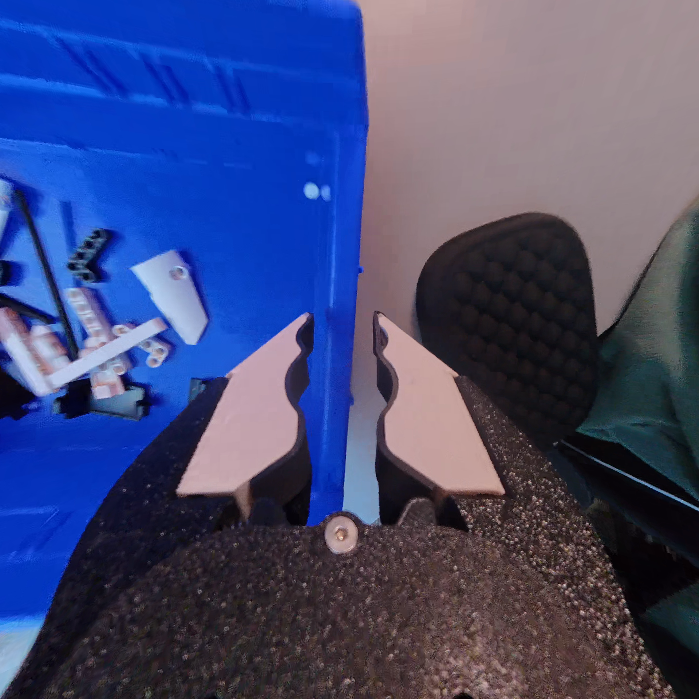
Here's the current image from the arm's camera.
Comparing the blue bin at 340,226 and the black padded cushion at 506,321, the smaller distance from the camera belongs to the blue bin.
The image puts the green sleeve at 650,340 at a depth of 21.9 centimetres.
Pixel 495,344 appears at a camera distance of 20.9 centimetres.
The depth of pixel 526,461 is 7.0 centimetres.
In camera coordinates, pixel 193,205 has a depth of 17.2 centimetres.
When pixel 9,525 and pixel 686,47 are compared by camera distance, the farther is pixel 686,47.
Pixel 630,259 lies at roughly 22.8 centimetres from the camera.
